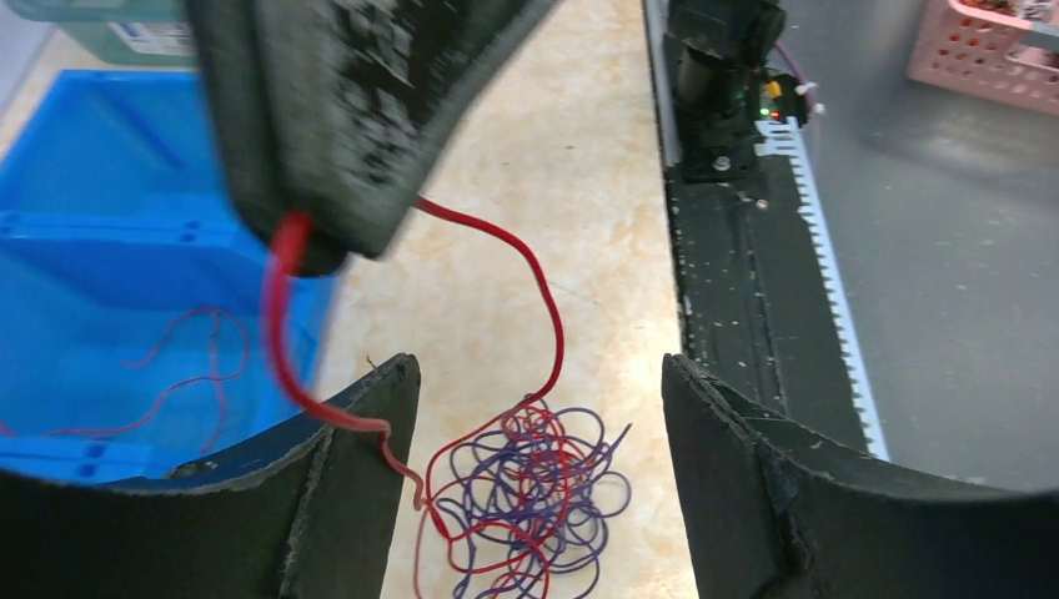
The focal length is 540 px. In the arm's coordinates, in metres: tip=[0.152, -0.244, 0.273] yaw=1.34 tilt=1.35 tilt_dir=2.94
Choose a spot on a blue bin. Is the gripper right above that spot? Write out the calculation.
Blue bin: at (130, 250)
Where the gripper would land: (538, 369)
Error right in the image ~ -0.305 m
Error up in the image ~ 0.151 m
Image right, in the arm's axes = (cos(yaw), sin(yaw)) = (cos(1.34), sin(1.34)) = (0.229, 0.973)
Image up, in the arm's axes = (-sin(yaw), cos(yaw)) = (-0.973, 0.229)
Move = error right * image right + error up * image up = -0.305 * (0.229, 0.973) + 0.151 * (-0.973, 0.229) = (-0.217, -0.262) m
New position = tip + move = (0.152, -0.244) + (-0.217, -0.262) = (-0.065, -0.506) m
Distance to move = sqrt((-0.217)**2 + (-0.262)**2) = 0.340 m
Lined up (within 0.02 m)? 0.340 >= 0.02, so no
